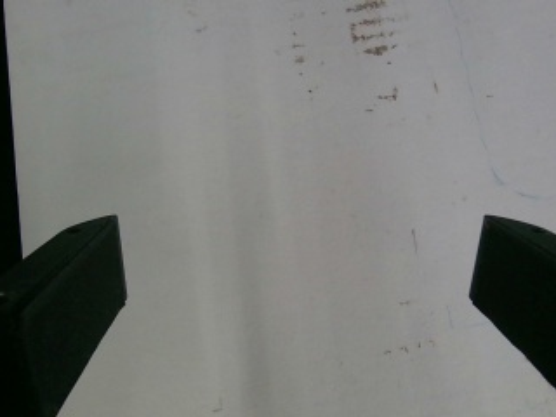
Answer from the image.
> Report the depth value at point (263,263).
About 22.9 cm
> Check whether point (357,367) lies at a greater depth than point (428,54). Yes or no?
No
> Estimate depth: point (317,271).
About 23.2 cm
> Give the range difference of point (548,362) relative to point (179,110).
About -15.8 cm
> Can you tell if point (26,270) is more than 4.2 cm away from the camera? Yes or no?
Yes
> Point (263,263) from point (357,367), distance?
About 8.3 cm
